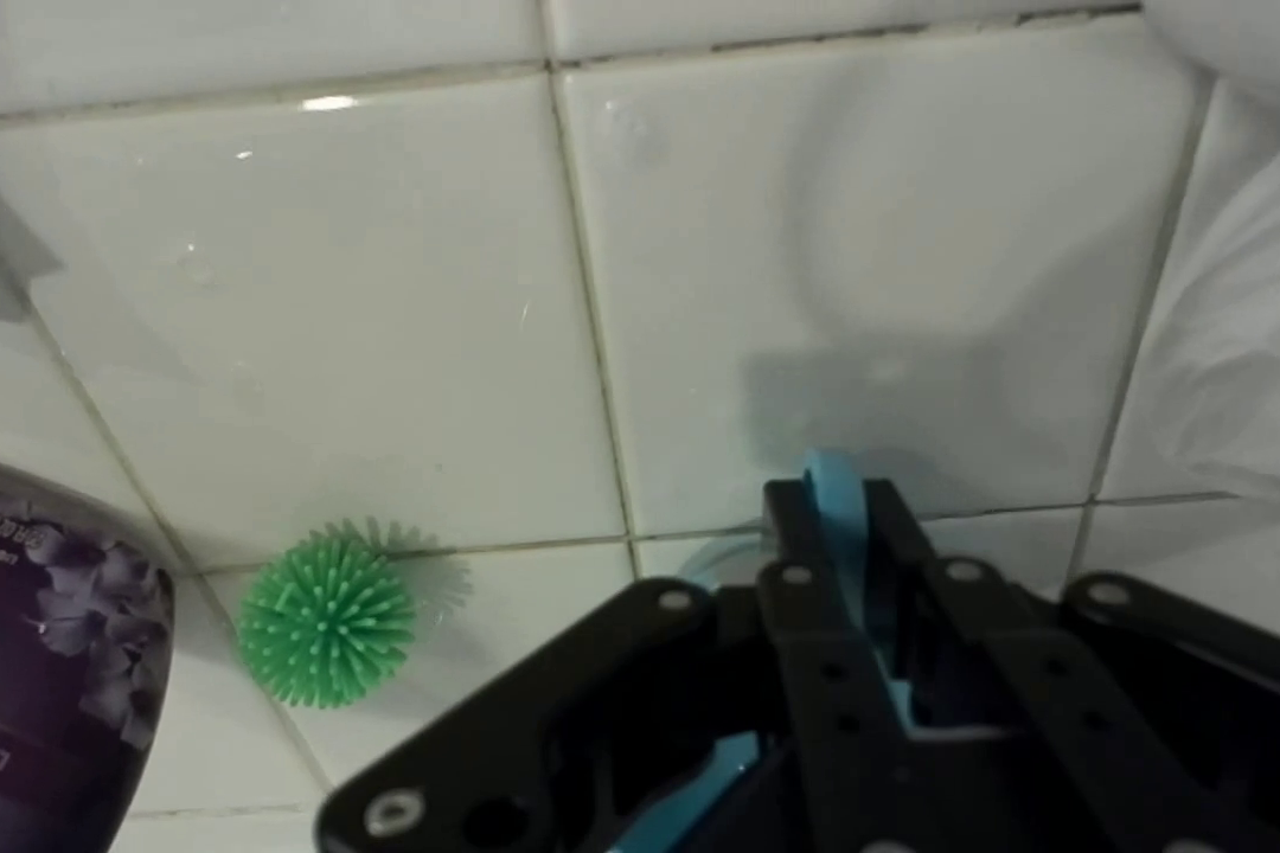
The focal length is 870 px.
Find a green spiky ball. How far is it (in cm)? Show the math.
Position in the image: (324, 626)
Edge pixels: (277, 559), (370, 689)
Apparent span = sqrt((370 - 277)**2 + (689 - 559)**2) = 160 px
True span ~ 3.6 cm
Depth = focal length * true span / apparent span = 870 * 3.6 / 160 = 19.6 cm
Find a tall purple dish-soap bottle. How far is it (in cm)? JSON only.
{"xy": [39, 584], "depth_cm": 18.4}
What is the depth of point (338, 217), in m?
0.160
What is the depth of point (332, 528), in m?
0.208
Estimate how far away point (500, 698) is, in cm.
10.1
